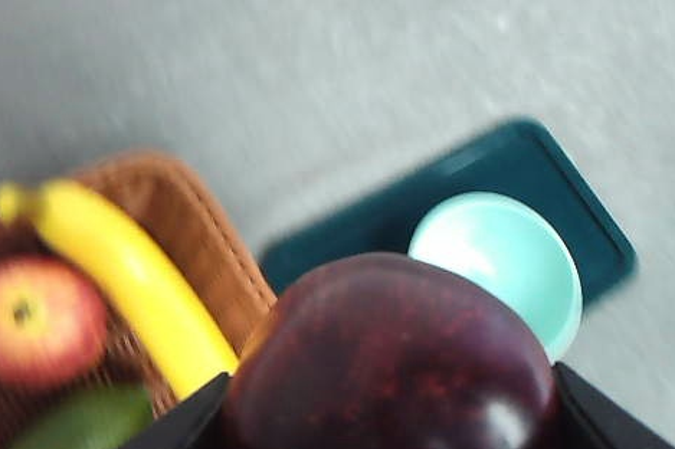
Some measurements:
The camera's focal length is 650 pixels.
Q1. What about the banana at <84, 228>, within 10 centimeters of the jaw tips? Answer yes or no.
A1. No

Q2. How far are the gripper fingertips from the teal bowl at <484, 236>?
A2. 35.9 centimeters in a straight line.

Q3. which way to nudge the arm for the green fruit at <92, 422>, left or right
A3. Left, judging by the image.

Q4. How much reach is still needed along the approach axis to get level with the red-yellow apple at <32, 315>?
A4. Approximately 19.3 centimeters.

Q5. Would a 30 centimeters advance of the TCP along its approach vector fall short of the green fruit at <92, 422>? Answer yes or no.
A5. No

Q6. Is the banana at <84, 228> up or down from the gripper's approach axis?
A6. For pointing at the banana at <84, 228>, the required vertical shift in the gripper frame is down.

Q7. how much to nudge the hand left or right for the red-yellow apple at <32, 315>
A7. It's 18.5 centimeters to the left.

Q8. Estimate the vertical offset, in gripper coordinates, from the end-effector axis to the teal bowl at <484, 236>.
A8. In the gripper frame, the vertical correction needed to align with the teal bowl at <484, 236> is 10.0 centimeters down.

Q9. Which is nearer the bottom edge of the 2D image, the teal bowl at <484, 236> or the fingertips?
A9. The fingertips are closer to the bottom edge than the teal bowl at <484, 236>.

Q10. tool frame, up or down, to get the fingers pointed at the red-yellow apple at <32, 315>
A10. It's down in the gripper's frame.

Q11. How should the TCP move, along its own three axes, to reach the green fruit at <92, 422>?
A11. Move 15.8 centimeters to the left, 14.3 centimeters down and 18.1 centimeters forward.

